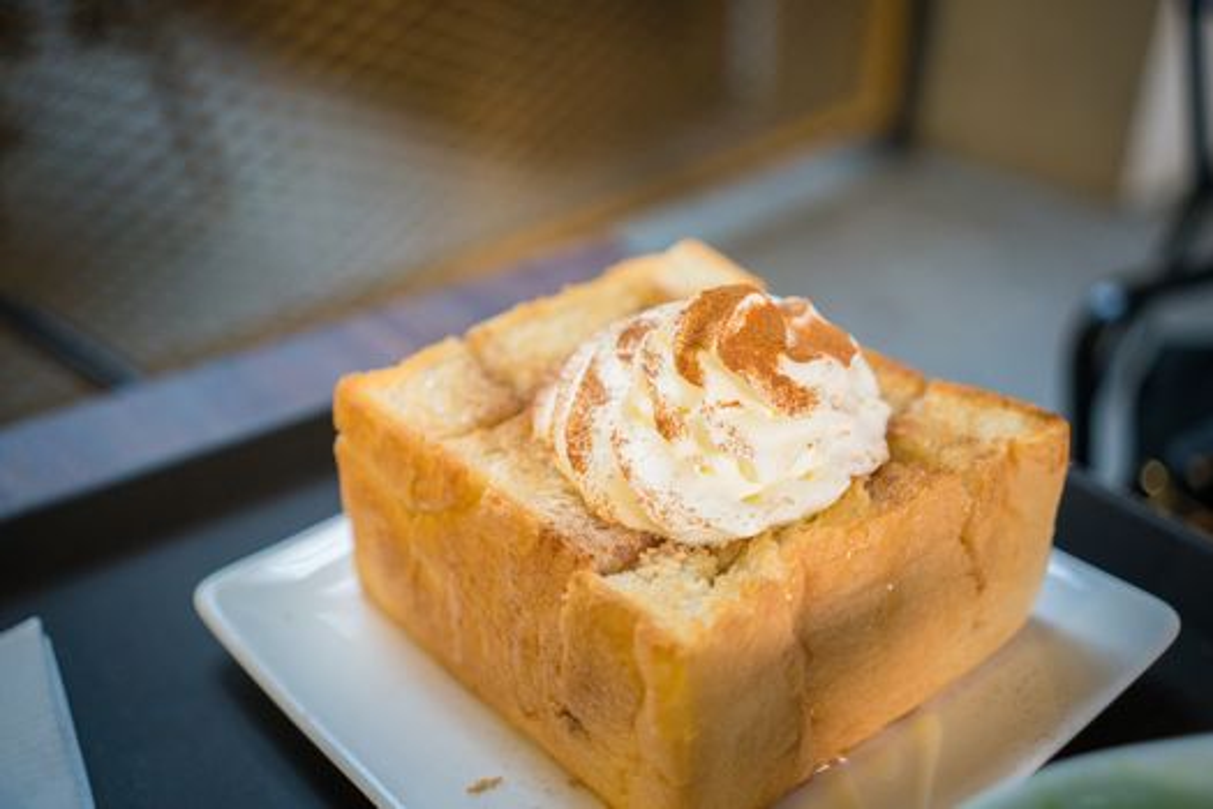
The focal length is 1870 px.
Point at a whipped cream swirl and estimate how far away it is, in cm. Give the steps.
Position in the image: (715, 414)
Endpoints: (539, 433), (881, 401)
Span in pixels = √((881 - 539)² + (433 - 401)²) = 343 px
Actual span ≈ 6.3 cm
Distance from the camera = focal length · actual span / span in pixels = 1870 · 6.3 / 343 = 34.3 cm
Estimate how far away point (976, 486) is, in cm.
35.4
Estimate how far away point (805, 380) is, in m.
0.348
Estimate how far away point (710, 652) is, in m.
0.316
